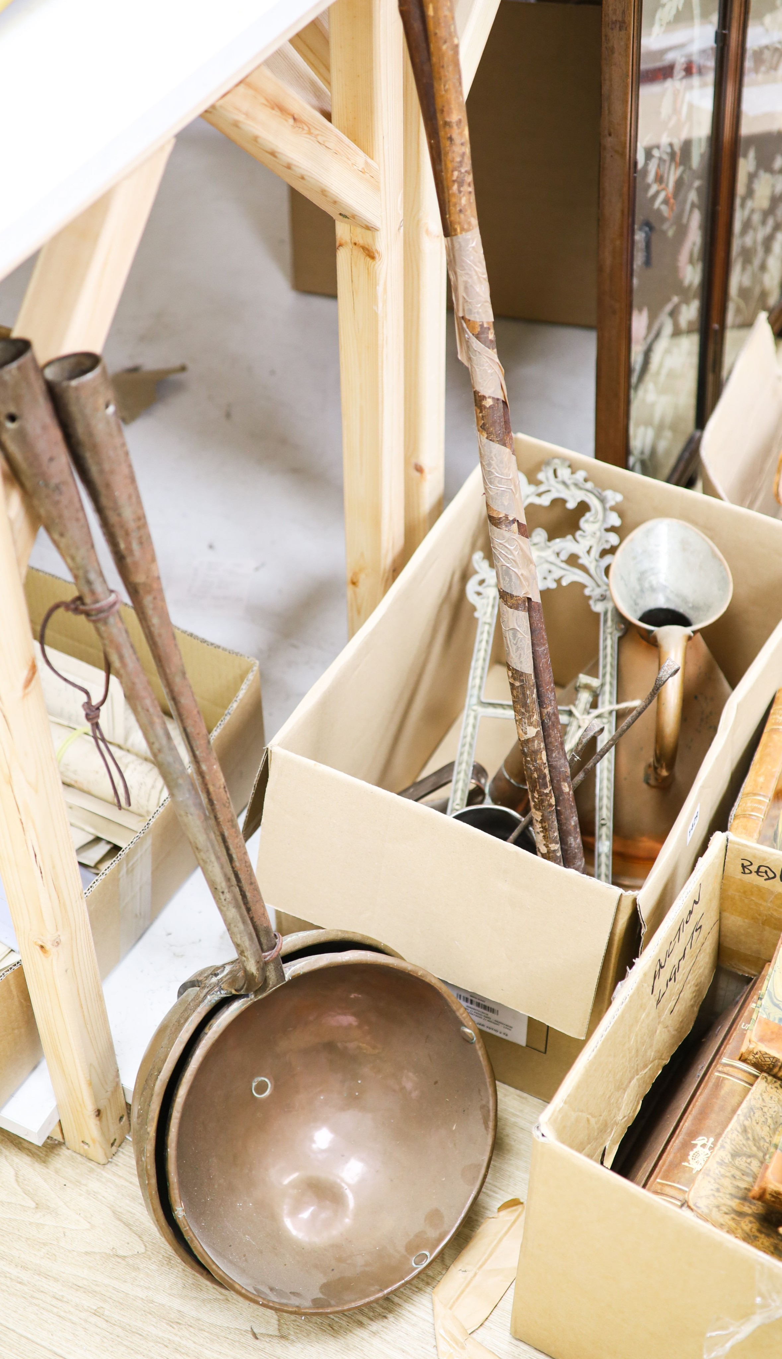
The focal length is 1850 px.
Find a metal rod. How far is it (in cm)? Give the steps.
Position in the image: (147, 587)
Edges: (65, 359), (267, 952)
Apparent size = sqrt((267 - 65)^2 + (952 - 359)^2) = 626 px
Physical size ≈ 43.3 cm
Distance from the camera = focal length * physical size / apparent size = 1850 * 43.3 / 626 = 128.0 cm
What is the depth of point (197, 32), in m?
1.30
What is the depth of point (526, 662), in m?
1.62
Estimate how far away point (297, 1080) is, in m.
1.69
